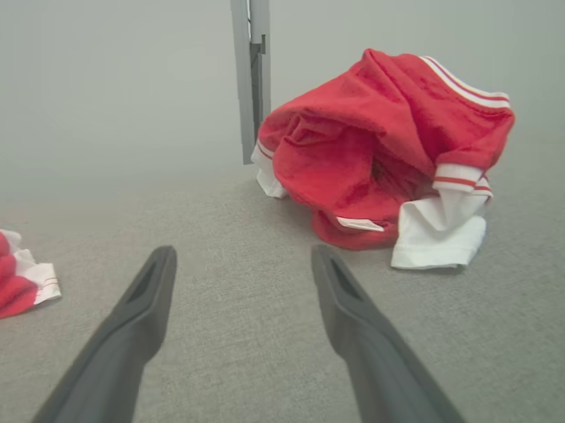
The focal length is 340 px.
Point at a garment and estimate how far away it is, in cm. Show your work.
Position in the image: (360, 153)
Opposite edges: (307, 206), (482, 91)
Apparent size = √((482 − 307)² + (206 − 91)²) = 209 px
Actual size ≈ 15.7 cm
Distance = focal length × actual size ÷ apparent size = 340 × 15.7 ÷ 209 = 25.5 cm
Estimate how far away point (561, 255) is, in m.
0.26
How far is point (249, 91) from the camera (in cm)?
68.6
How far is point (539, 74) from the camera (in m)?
0.83
